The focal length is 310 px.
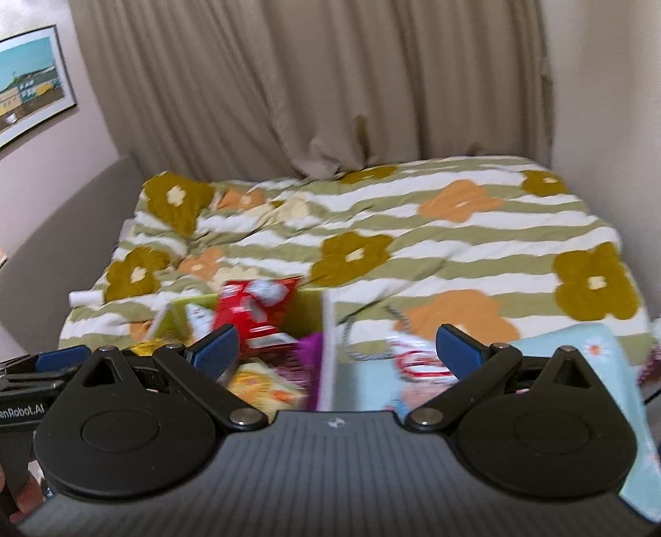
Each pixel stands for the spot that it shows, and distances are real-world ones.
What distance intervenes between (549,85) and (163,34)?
5.645 feet

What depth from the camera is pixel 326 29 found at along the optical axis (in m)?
0.95

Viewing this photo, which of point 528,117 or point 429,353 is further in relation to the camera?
point 528,117

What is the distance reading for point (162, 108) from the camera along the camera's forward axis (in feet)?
3.92

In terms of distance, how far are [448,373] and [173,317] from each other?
1.234ft

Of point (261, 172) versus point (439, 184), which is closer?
point (439, 184)

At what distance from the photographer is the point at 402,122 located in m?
1.21

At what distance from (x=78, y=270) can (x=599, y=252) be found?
1.77 m

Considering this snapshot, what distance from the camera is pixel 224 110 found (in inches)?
48.23

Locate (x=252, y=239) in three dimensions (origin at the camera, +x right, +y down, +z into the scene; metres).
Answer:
(-0.290, -0.056, 1.046)

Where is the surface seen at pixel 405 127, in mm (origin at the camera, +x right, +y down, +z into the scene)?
(301, -556, 1224)

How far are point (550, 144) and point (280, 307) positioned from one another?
142.5 centimetres

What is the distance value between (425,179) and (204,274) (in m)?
0.83

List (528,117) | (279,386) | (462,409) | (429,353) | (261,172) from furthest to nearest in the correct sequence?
(261,172) → (528,117) → (429,353) → (279,386) → (462,409)

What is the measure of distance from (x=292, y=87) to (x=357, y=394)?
3.752ft

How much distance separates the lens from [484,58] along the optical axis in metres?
0.97

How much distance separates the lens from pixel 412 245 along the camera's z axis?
83.0 cm

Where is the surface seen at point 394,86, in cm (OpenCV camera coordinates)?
(24.3, -69.5, 110.8)

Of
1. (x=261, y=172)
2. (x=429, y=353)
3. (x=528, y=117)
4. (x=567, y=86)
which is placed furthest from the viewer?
(x=261, y=172)

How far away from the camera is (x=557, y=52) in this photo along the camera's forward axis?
786 millimetres

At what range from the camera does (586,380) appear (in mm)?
58

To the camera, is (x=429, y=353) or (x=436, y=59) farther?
(x=436, y=59)

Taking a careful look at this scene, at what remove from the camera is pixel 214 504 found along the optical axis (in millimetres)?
33
